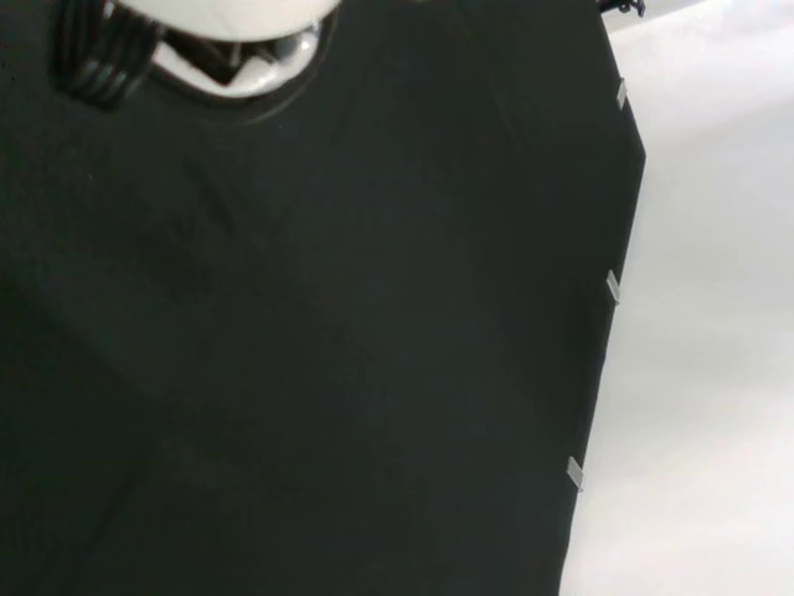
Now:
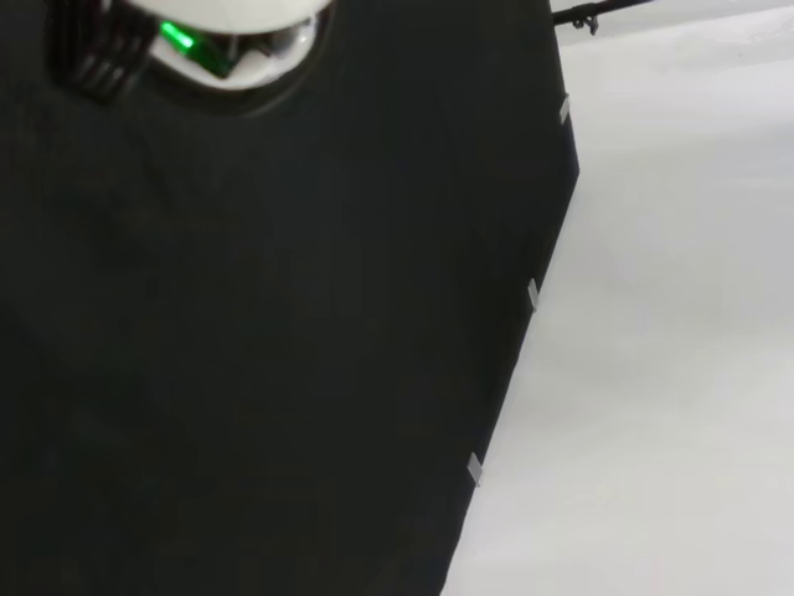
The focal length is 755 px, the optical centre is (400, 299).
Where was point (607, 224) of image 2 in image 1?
[682, 205]
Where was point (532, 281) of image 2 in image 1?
[611, 272]
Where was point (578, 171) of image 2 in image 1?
[644, 157]
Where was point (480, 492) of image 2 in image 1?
[584, 497]
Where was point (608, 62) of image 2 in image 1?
[661, 42]
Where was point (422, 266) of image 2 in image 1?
[494, 269]
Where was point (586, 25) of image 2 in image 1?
[632, 8]
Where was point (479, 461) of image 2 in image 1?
[578, 464]
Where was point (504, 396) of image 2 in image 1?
[596, 396]
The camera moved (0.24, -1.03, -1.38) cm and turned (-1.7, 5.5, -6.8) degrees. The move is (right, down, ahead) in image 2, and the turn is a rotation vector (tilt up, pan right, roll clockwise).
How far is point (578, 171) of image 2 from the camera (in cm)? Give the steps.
In image 1: (644, 157)
Lens distortion: small
Without the rotation = (644, 157) rotated by (1.7, -5.5, 6.8) degrees = (583, 163)
Parallax in y = 163 - 171 = -8 px, too small to triangulate
Depth by eye ≈ 110.9 cm
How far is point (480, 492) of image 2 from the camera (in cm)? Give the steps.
In image 1: (584, 497)
Lens distortion: small
Without the rotation = (584, 497) rotated by (1.7, -5.5, 6.8) degrees = (485, 486)
Parallax in y = 486 - 492 = -6 px, too small to triangulate
Depth by eye ≈ 81.8 cm
